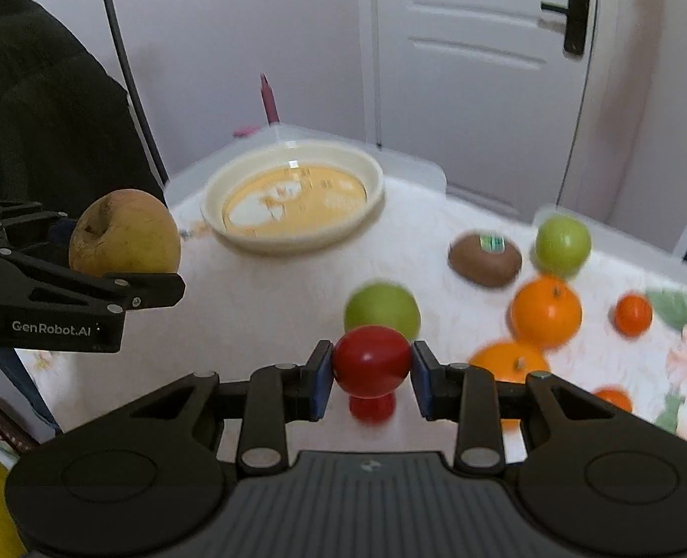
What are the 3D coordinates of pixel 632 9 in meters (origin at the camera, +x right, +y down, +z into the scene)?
(0.778, -0.734, 0.574)

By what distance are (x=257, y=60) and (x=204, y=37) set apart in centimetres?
19.8

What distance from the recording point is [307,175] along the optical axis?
453mm

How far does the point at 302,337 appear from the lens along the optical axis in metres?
0.289

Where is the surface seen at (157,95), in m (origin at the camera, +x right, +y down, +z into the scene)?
(-0.459, -0.434, 0.746)

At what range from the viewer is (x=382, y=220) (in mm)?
386

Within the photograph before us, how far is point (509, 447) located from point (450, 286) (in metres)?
0.152

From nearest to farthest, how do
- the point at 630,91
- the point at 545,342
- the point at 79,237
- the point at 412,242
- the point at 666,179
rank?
the point at 79,237 → the point at 545,342 → the point at 412,242 → the point at 666,179 → the point at 630,91

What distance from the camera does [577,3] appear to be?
2.193 ft

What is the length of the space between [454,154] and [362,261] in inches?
44.61

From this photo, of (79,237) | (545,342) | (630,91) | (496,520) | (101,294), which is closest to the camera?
(496,520)

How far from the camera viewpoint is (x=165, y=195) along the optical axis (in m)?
0.416

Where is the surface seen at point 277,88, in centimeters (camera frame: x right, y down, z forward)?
(-21.1, -58.4, 103.5)

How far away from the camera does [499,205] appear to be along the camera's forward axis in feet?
4.336

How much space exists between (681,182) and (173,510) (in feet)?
1.866

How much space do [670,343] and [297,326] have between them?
0.336 metres

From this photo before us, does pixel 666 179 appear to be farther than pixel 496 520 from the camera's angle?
Yes

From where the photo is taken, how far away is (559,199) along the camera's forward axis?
1.134 m

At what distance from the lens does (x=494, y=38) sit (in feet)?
3.039

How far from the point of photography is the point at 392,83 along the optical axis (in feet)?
4.161

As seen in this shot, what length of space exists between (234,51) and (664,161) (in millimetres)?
1038

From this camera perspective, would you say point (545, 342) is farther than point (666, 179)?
No

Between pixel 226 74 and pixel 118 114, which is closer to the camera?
pixel 118 114
